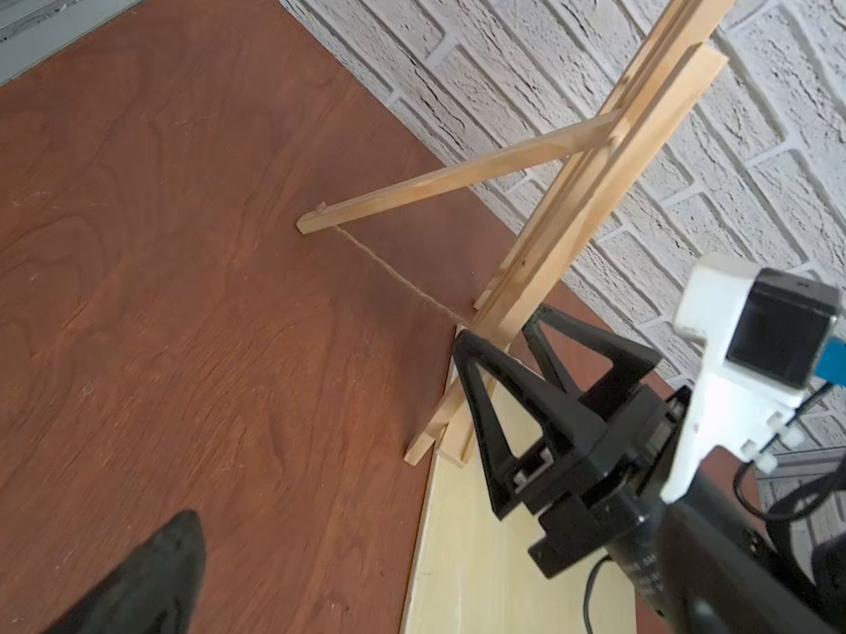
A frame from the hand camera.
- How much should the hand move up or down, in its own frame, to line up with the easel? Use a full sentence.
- In the gripper's frame, the easel sits relative to its pointing line, up or down, at 27 millimeters up.
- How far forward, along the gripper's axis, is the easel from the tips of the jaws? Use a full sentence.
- Along where the gripper points, the separation between its tips and the easel is 186 millimeters.
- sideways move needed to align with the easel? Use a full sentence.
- The off-center distance of the easel from the gripper centerline is 96 millimeters to the right.
